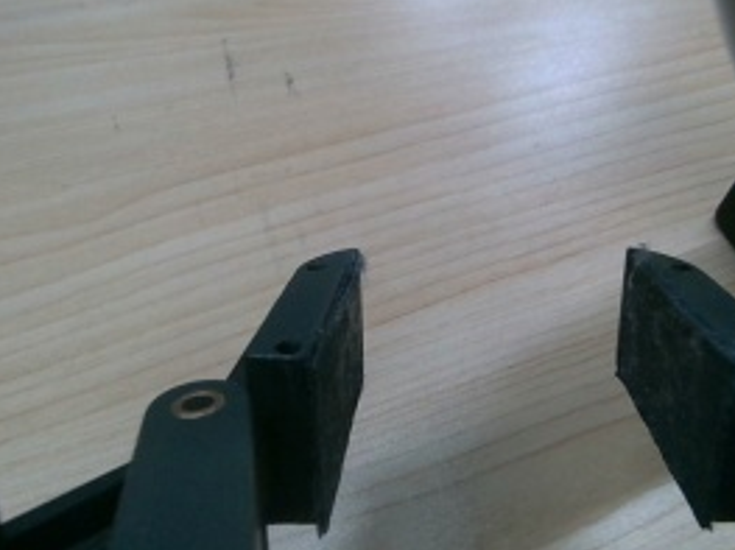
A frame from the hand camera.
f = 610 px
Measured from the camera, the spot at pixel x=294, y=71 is 24.1 cm away.
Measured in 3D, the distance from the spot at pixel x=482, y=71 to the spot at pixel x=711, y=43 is 10.0 cm.
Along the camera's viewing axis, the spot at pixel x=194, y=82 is 24.0 cm out.
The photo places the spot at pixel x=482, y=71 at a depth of 23.4 cm.
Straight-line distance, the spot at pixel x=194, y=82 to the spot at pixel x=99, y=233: 7.8 cm.
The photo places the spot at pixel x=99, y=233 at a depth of 19.5 cm.
